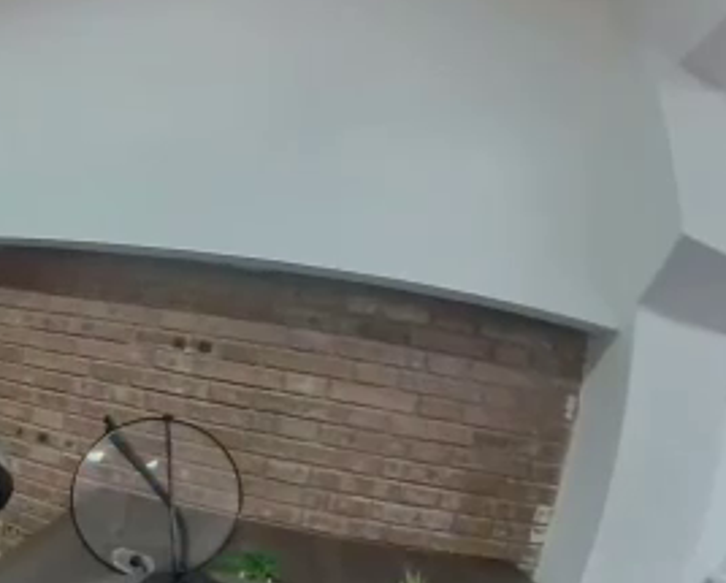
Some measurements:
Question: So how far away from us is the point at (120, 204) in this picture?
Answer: ~91.6 cm

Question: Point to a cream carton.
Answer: Cream carton not found

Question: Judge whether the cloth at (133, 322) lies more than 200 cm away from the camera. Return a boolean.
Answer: Cloth not visible

